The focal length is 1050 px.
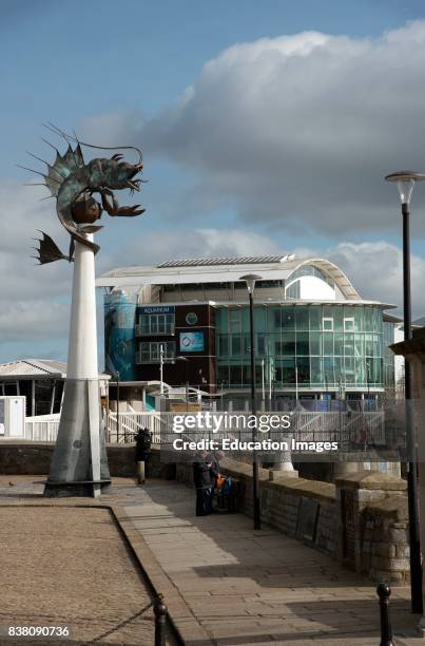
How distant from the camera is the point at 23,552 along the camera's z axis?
53.7 feet

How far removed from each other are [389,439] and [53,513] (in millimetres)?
24078

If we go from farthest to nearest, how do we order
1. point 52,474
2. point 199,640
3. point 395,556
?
point 52,474 → point 395,556 → point 199,640

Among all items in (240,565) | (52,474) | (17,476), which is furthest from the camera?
(17,476)

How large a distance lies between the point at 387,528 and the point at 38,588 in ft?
14.0

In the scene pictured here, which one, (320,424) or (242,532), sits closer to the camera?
(242,532)

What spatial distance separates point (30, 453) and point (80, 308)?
10880 mm

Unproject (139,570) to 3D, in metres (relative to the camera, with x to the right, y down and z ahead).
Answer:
(-0.99, 3.37, 14.38)

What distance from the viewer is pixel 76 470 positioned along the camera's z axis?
26719mm

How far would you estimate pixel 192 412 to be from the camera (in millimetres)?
47031

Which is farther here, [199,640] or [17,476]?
[17,476]

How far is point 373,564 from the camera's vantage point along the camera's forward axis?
1234 centimetres

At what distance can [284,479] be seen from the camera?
1888 centimetres

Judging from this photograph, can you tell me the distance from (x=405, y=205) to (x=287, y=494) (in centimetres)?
745

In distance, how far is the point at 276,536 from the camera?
17.4 metres

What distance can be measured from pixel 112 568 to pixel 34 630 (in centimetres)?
464

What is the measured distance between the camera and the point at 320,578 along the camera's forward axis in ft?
41.6

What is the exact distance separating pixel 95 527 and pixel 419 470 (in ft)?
36.4

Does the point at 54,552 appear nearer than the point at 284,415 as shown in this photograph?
Yes

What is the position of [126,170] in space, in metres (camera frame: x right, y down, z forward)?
(-2.23, -3.93, 27.17)

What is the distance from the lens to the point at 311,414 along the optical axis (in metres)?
49.0

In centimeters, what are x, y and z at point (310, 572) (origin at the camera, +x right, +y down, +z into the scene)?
(123, 313, 1322)

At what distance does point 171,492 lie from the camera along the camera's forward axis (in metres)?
28.3
